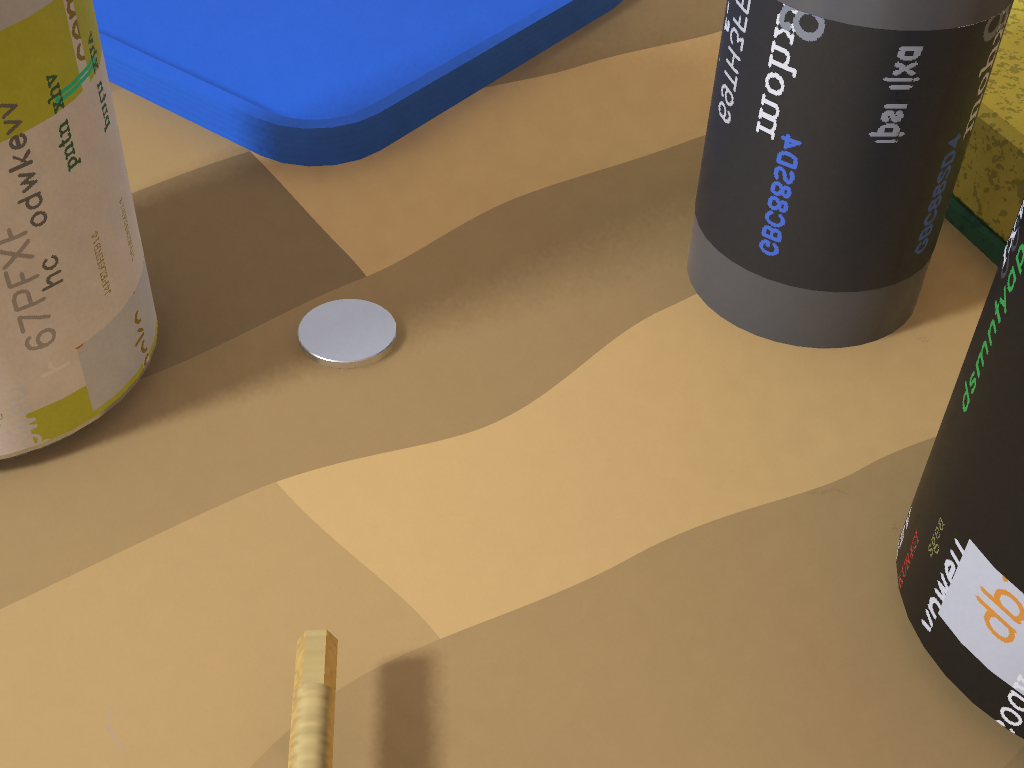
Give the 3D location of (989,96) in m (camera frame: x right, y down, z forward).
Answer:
(0.108, -0.065, 0.283)

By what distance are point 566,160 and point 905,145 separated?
10.3cm

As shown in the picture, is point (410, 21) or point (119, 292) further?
point (410, 21)

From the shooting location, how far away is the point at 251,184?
0.30 meters

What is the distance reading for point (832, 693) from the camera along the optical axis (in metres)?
0.20

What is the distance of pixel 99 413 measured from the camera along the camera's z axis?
234 millimetres

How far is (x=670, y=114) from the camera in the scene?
1.091 feet

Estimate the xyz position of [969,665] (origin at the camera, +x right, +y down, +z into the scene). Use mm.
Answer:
(69, 43, 190)

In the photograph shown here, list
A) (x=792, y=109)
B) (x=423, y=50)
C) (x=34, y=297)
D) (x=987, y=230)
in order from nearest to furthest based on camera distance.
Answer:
(x=34, y=297), (x=792, y=109), (x=987, y=230), (x=423, y=50)

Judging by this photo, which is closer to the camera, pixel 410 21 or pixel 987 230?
pixel 987 230

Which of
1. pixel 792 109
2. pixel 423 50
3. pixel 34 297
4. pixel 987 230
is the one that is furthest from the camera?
pixel 423 50

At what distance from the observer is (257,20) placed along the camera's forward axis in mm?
358

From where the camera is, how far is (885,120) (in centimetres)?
22.7

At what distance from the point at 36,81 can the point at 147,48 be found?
16.1 centimetres

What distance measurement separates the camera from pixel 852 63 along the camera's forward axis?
22.0 centimetres

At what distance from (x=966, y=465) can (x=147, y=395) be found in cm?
15.2

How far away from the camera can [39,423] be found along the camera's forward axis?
8.86 inches

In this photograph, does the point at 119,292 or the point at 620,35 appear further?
the point at 620,35

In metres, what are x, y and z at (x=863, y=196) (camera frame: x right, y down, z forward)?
(0.067, -0.036, 0.237)

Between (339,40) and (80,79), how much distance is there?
0.16m

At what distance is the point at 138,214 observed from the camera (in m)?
0.29

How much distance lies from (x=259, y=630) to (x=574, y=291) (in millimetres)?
107

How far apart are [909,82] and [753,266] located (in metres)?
0.05
